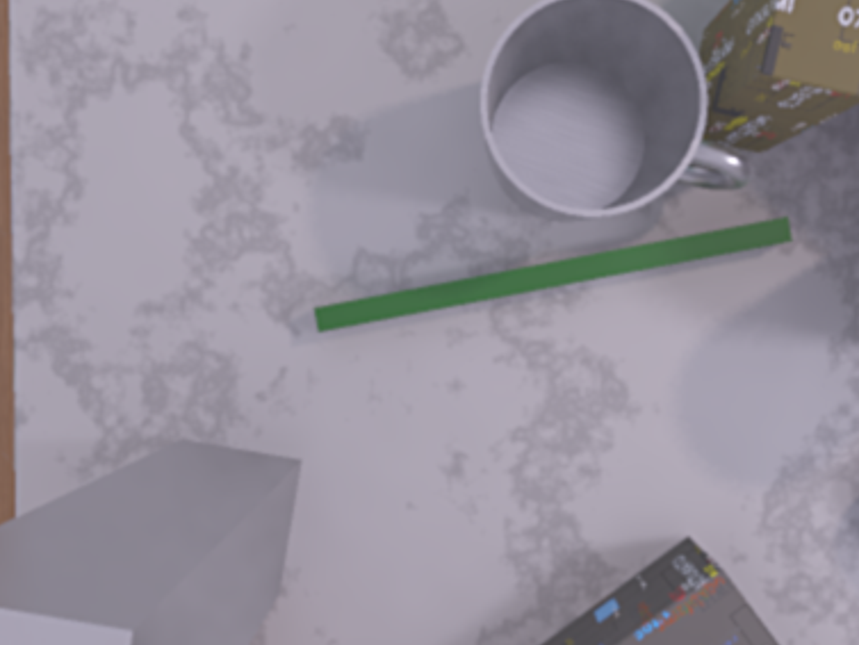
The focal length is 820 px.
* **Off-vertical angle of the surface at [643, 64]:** 5°
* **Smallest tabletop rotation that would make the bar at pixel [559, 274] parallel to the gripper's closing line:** 11°
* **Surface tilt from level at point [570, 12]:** 86°
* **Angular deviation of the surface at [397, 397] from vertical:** 90°
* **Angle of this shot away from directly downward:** 2°
